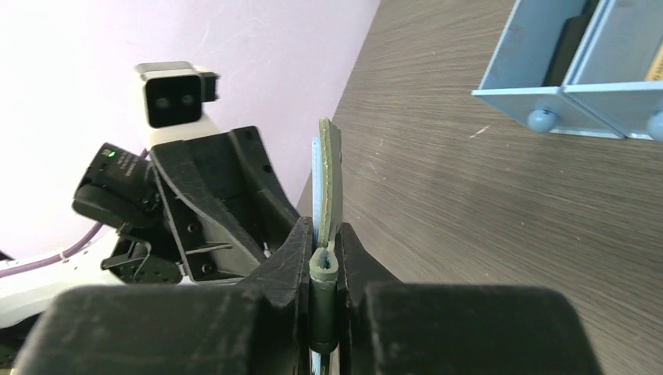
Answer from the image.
Between point x=574, y=154 and point x=621, y=202, the lens is nearest to point x=621, y=202.
The extra depth of point x=59, y=66 over point x=415, y=101 is 0.144 m.
From the viewpoint of this photo, point x=548, y=50 is 0.275 m away.
The distance between the camera and point x=530, y=112 comes out to 0.255 m.
Point x=459, y=119 appears at a camera distance of 0.380 m.
Between point x=459, y=119 and point x=59, y=66, the distance is 0.699 m.
